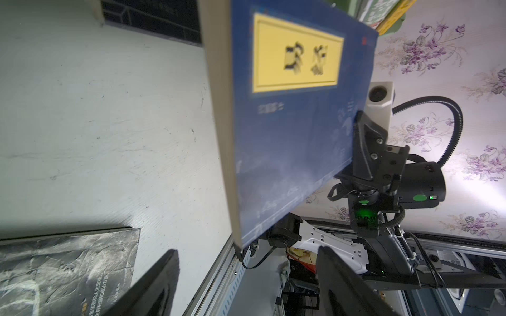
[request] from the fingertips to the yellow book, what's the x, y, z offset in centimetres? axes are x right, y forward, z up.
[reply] (16.0, 9.9, 19.8)
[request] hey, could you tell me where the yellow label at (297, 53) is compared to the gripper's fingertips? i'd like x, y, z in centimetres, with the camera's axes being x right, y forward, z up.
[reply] (2.7, 0.4, 10.4)
